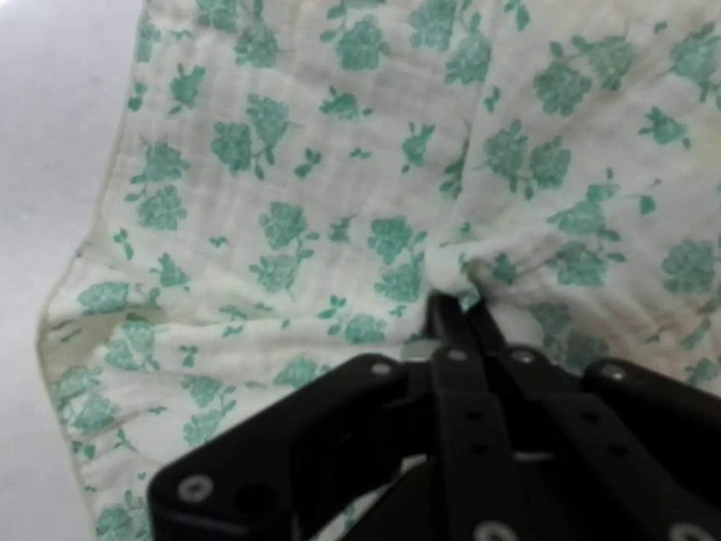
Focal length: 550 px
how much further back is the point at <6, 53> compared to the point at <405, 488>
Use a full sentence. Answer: With the point at <405, 488> set to zero depth, the point at <6, 53> sits at 6.9 cm.
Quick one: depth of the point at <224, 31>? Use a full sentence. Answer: The z-distance from the camera to the point at <224, 31> is 15.5 cm.
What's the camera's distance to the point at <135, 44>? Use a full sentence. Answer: As far as I can tell, the point at <135, 44> is 15.7 cm from the camera.
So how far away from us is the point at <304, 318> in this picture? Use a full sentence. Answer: In camera coordinates, the point at <304, 318> has a depth of 16.6 cm.
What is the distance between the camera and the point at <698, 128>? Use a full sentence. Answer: The point at <698, 128> lies at roughly 15.2 cm from the camera.
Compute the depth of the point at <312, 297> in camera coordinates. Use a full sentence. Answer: The distance between the lens and the point at <312, 297> is 16.8 cm.
